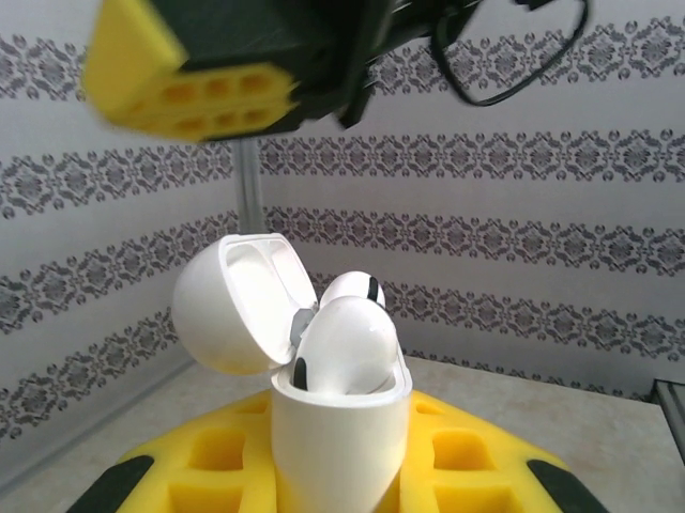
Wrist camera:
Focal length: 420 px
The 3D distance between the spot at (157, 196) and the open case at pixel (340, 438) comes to 70.1 centimeters.
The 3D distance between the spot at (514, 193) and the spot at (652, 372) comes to 34.4 centimeters.
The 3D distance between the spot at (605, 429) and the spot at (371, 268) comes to 43.4 centimeters.
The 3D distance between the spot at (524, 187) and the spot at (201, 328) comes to 66.7 centimeters.
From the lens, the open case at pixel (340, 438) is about 5.5 centimeters away.
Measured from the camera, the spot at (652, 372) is 63.6 centimeters away.
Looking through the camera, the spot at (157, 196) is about 68.1 centimeters away.
